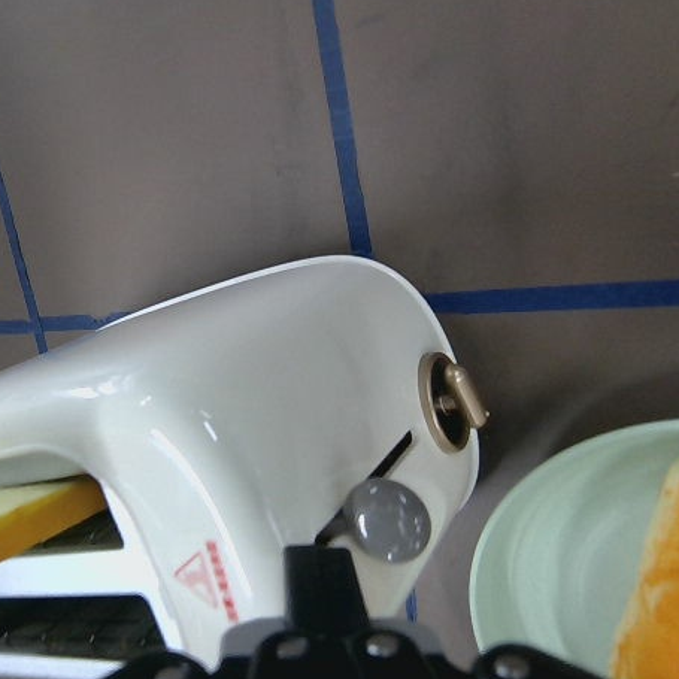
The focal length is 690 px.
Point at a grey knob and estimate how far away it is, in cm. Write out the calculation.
Position in the image: (390, 524)
Opposite edges: (355, 487), (420, 552)
Size in pixels = sqrt((420 - 355)^2 + (552 - 487)^2) = 92 px
Actual size: about 2.4 cm
Distance = focal length * actual size / size in pixels = 690 * 2.4 / 92 = 18.0 cm
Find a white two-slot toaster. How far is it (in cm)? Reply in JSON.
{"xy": [227, 412], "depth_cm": 18.3}
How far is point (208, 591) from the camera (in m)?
0.183
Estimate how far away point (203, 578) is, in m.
0.182
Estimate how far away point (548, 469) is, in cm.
27.0
